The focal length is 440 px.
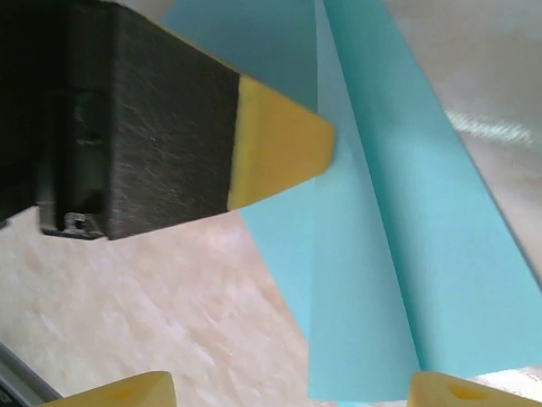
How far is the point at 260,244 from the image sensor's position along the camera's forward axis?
0.195 meters

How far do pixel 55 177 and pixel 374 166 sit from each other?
0.105 meters

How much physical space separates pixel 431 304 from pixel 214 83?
109mm

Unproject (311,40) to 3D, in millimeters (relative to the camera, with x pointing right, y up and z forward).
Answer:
(15, 61, 167)

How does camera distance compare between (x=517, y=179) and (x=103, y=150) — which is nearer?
(x=103, y=150)

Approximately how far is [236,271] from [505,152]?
0.408 ft

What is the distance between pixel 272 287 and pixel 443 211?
0.083m

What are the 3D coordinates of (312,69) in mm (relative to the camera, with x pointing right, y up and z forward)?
(16, 50, 168)

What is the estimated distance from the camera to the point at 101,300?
0.276 metres

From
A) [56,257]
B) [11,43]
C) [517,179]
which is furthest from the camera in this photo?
[56,257]

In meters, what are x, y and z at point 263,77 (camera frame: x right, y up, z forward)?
(-0.003, 0.051, 0.182)

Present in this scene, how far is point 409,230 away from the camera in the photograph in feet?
0.509

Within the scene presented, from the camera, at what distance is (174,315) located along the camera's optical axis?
237mm

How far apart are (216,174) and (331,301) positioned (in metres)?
0.093

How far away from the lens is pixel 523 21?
0.127 m

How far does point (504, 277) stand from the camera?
13.9cm

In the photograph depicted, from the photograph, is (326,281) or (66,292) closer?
(326,281)

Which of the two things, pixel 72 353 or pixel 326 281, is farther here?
pixel 72 353

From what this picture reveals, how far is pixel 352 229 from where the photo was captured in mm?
168

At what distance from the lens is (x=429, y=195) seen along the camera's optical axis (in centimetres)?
14.9

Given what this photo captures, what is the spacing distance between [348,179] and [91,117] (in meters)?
0.096

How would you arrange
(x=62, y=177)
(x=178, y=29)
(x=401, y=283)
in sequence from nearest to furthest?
(x=62, y=177), (x=401, y=283), (x=178, y=29)

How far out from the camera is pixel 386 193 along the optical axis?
0.520ft
